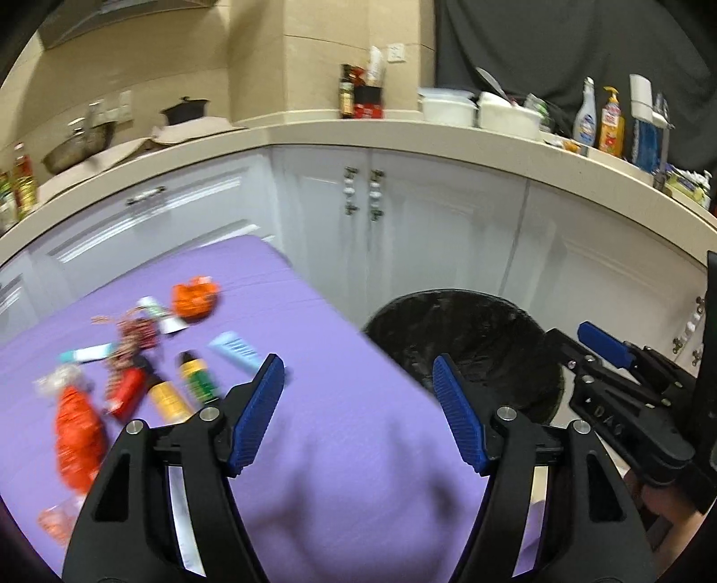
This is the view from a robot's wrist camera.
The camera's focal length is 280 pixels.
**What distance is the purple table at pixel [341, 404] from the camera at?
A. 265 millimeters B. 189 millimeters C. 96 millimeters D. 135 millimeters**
B.

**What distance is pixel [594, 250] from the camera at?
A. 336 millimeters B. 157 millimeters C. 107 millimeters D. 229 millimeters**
A.

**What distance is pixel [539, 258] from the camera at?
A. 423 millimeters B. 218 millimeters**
A.

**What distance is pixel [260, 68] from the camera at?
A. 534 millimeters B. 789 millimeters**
B.

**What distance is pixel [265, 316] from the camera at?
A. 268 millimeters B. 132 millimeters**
A.

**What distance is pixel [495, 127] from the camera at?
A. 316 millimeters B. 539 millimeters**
B.

